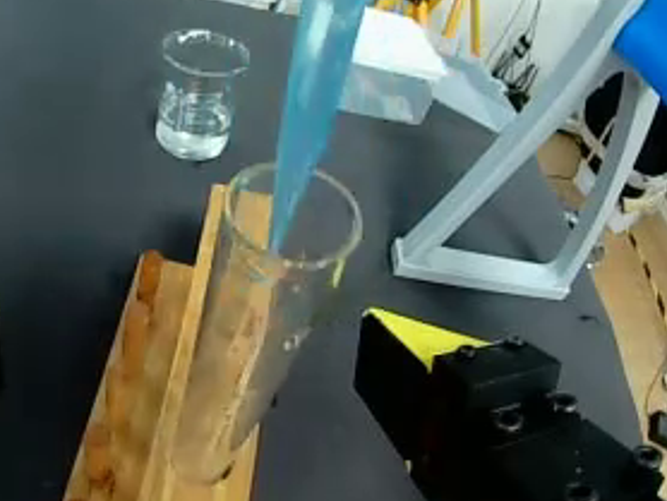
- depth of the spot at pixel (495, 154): 30.4 centimetres
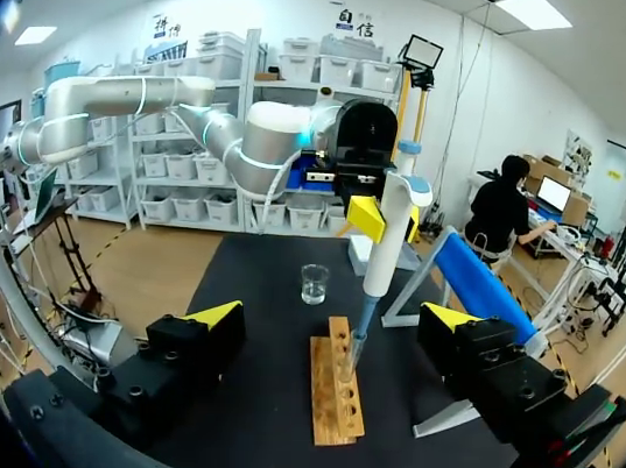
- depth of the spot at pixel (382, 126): 24.0 centimetres
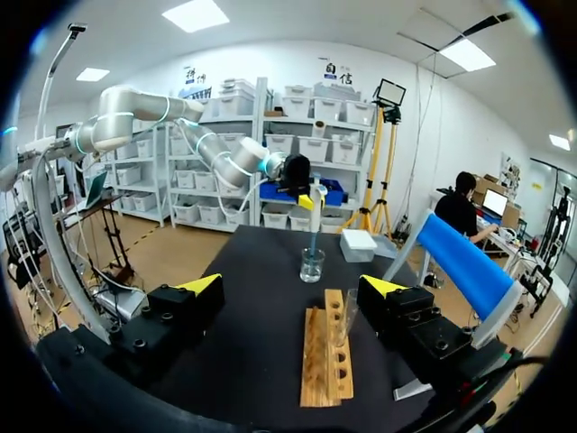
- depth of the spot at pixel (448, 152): 206.3 centimetres
